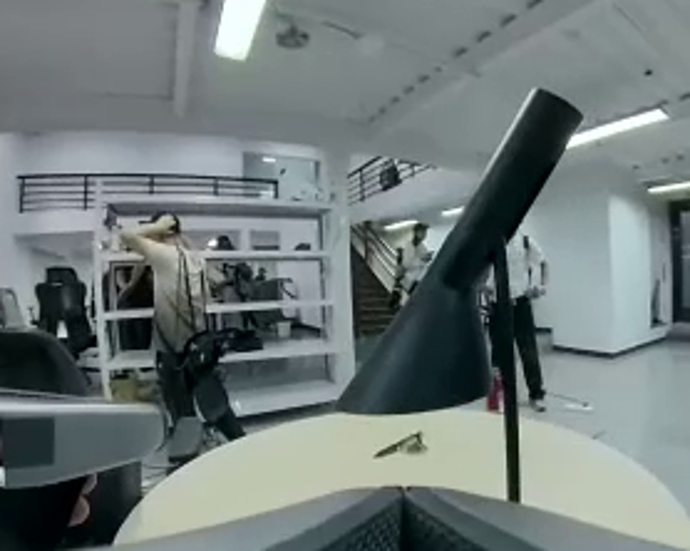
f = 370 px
Operator: Would you say the point at 616,254 sits under 2.1 m away from the camera? Answer yes or no.
Robot: No.
Operator: What is the distance between the camera and the point at 194,202? Use a full sentence.
Robot: The z-distance from the camera to the point at 194,202 is 2.98 m.
Operator: What distance is there between the point at 616,254 and the point at 532,16? Use a full sentence.
Robot: The Euclidean distance from the point at 616,254 to the point at 532,16 measures 3.81 m.
Operator: Which is at a greater distance from the camera, the point at 624,35 or the point at 448,107? Use a full sentence.
Robot: From the camera's viewpoint, the farther of the point at 624,35 and the point at 448,107 is the point at 448,107.
Operator: Find the distance between the point at 624,35 and the point at 385,13. Use a full sentence.
Robot: The Euclidean distance from the point at 624,35 to the point at 385,13 measures 1.75 m.
